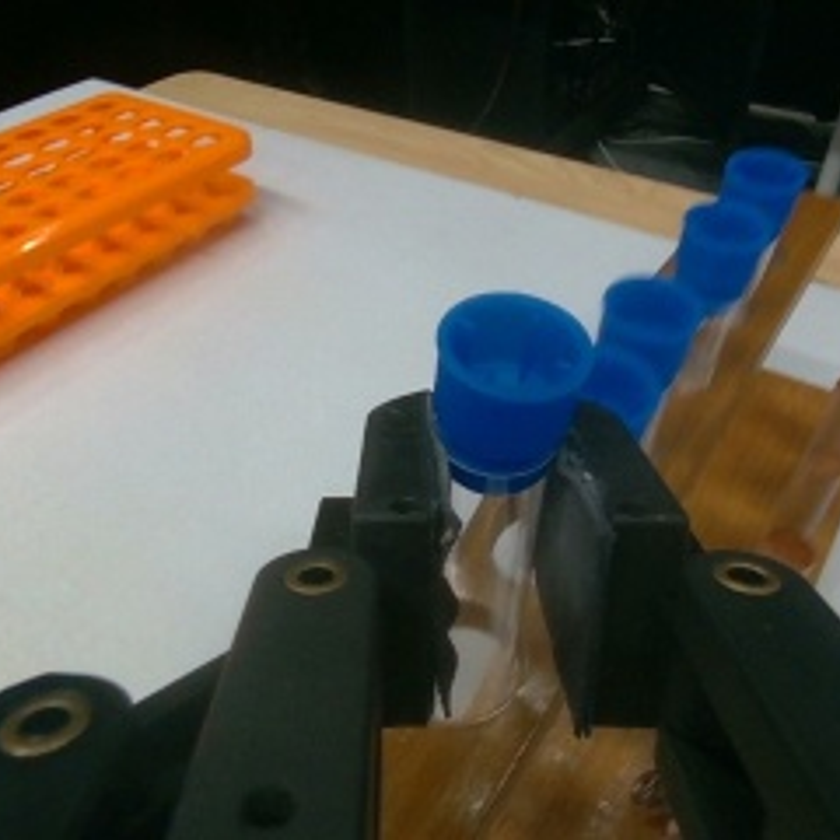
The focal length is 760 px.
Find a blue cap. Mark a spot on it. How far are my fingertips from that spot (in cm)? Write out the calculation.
Where the fingertips would meet: pixel (471, 463), depth ≈ 11.2 cm
Blue cap: pixel (764, 176), depth ≈ 16.2 cm
Ahead = object depth − fingertip depth = 16.2 − 11.2 = 5.0 cm
Right of the fingertips ≈ 6.7 cm
Down from the fingertips ≈ -5.9 cm
Distance = √(ahead² + right² + down²) = √(5.0² + 6.7² + (-5.9)²) = 10.2 cm
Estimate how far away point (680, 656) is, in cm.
7.2
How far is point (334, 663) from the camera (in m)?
0.058
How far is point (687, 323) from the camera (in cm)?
12.4
